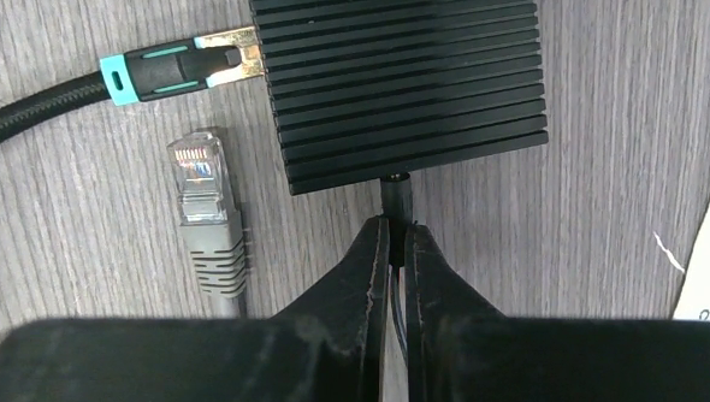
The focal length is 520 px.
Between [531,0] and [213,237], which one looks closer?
[531,0]

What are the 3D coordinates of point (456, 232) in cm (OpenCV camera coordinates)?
(3.2, 1.0, 16.1)

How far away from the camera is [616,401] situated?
3.0cm

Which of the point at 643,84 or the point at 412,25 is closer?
the point at 412,25

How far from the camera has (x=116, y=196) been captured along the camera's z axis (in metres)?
0.144

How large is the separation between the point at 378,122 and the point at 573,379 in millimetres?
91

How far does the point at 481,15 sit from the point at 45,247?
126mm

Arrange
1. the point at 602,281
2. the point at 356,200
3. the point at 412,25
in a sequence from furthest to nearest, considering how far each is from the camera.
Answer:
the point at 602,281 > the point at 356,200 > the point at 412,25

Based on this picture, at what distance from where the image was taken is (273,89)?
0.374 ft

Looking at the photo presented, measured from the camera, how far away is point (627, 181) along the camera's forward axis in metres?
0.164

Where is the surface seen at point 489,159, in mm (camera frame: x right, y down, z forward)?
(41, -13, 155)

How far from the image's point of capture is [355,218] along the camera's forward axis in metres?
0.155

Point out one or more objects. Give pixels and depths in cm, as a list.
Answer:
- black-and-teal plug (178, 70): 12.2 cm
- thin black plug (396, 197): 13.1 cm
- loose grey plug (206, 207): 13.7 cm

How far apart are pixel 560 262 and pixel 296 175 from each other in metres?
0.100

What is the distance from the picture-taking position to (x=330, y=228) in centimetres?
15.5

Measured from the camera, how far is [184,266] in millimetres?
152

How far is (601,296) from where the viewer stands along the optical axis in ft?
0.578

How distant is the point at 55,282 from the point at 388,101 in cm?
10.3
